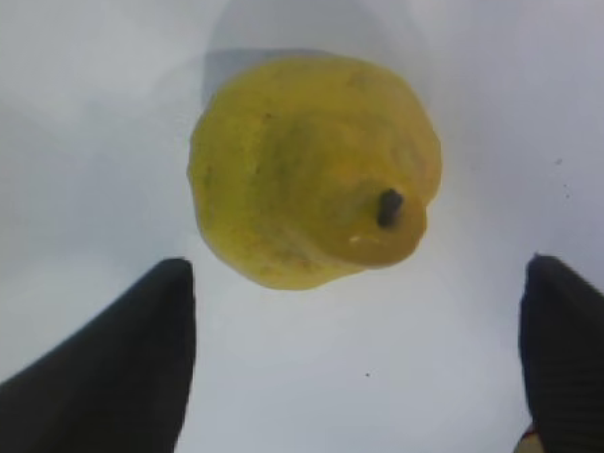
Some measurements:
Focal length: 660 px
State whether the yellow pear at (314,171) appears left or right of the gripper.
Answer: Left, as far as I can tell.
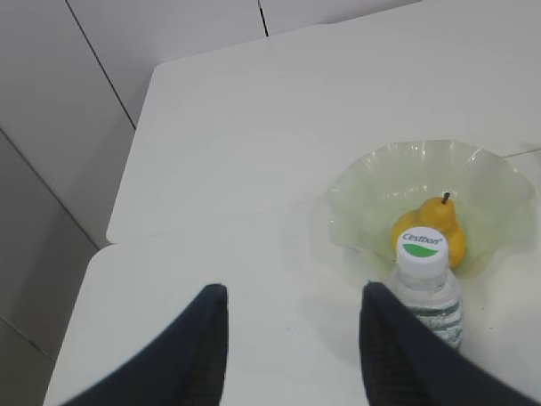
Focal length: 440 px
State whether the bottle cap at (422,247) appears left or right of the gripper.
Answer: Right, as far as I can tell.
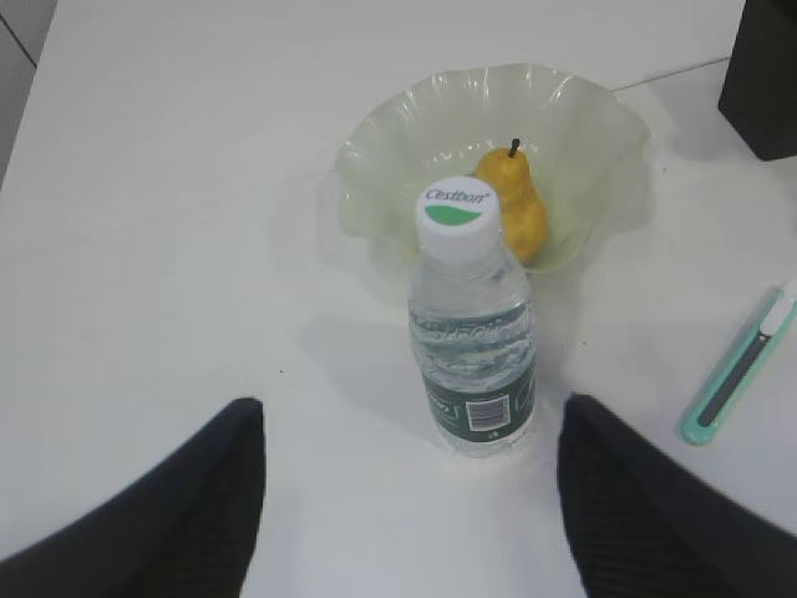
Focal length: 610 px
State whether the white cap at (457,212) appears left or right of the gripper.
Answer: Right, as far as I can tell.
